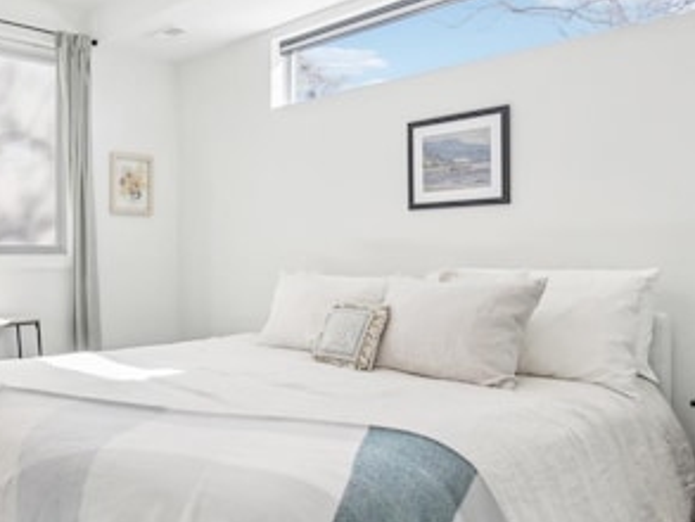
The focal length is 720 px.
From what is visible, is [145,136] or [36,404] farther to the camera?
[145,136]

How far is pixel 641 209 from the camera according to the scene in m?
2.98

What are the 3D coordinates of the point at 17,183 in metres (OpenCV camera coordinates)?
(-2.05, -0.48, 4.22)

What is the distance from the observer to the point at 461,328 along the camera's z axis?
8.46 ft

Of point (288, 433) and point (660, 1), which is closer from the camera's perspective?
point (288, 433)

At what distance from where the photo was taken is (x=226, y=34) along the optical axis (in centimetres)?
436

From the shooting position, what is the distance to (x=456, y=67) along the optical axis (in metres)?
3.50

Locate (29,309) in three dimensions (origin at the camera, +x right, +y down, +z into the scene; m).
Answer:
(-1.91, 0.29, 4.09)

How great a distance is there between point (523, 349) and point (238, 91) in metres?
2.62

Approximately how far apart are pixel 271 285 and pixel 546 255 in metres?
1.67

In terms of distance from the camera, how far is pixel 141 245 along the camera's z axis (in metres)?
4.68

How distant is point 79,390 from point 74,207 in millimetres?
2494

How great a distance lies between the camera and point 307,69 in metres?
4.29

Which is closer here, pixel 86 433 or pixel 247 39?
pixel 86 433

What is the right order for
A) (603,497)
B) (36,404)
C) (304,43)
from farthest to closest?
(304,43)
(603,497)
(36,404)

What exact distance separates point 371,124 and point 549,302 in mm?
1460

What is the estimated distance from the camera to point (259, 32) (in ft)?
14.2

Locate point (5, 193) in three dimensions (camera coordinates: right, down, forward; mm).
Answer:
(-2106, -421, 4168)

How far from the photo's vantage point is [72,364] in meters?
2.55

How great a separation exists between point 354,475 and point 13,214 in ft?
11.6

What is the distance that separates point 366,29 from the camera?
13.0 ft

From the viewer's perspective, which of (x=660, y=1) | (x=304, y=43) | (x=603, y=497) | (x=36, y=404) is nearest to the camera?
(x=36, y=404)

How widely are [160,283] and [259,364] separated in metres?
2.23
